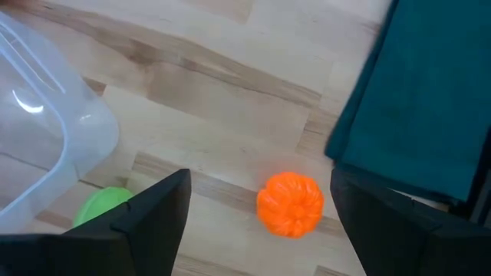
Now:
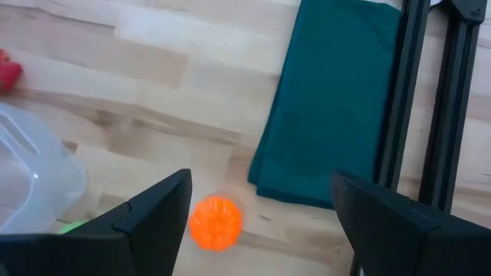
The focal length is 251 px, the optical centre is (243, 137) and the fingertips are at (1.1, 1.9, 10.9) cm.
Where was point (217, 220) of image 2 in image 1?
[299, 202]
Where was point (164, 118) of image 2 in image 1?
[225, 62]
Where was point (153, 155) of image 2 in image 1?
[207, 109]
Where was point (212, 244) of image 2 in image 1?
[290, 230]
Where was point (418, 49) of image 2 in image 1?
out of view
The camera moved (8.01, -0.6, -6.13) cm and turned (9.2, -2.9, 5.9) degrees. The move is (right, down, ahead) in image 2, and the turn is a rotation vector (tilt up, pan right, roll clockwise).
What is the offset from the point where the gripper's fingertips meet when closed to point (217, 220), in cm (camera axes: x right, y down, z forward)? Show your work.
Same point in image 1: (299, 202)
Lens distortion: small
Corrected for the turn = (299, 202) rotated by (-9.2, 2.9, -5.9) degrees = (325, 241)
Shift in x = 325 - 217 = 108 px
Pixels from centre = 325 - 243 = 82 px
Depth = (focal length * move right - pixels from centre * move ahead) / shift = (251 * 8.01 - 82 * (-6.13)) / 108 = (2010.51 - (-502.66)) / 108 = 2513.17 / 108 = 23.3 cm
Right of the camera = (x - centre x) * depth / focal length = (217 - 243) * 23.3 / 251 = -2.4 cm
Down from the camera = (y - centre y) * depth / focal length = (220 - 137) * 23.3 / 251 = 7.7 cm
Offset = (right, down, depth) - fingertips = (-2.4, 7.7, 23.3) - (1.1, 1.9, 10.9) = (-3.5, 5.8, 12.4) cm
If I closed now, would that point be between the fingertips? no
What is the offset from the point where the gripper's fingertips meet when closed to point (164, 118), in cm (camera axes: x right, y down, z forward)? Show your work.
Same point in image 1: (225, 62)
Lens distortion: small
Corrected for the turn = (225, 62) rotated by (-9.2, 2.9, -5.9) degrees = (233, 106)
Shift in x = 233 - 164 = 69 px
Pixels from centre = 233 - 243 = -10 px
Depth = (focal length * move right - pixels from centre * move ahead) / shift = (251 * 8.01 - (-10) * (-6.13)) / 69 = (2010.51 - 61.3) / 69 = 1949.21 / 69 = 28.2 cm
Right of the camera = (x - centre x) * depth / focal length = (164 - 243) * 28.2 / 251 = -8.9 cm
Down from the camera = (y - centre y) * depth / focal length = (118 - 137) * 28.2 / 251 = -2.1 cm
Offset = (right, down, depth) - fingertips = (-8.9, -2.1, 28.2) - (1.1, 1.9, 10.9) = (-10.0, -4.0, 17.3) cm
If I closed now, would that point be between the fingertips? no
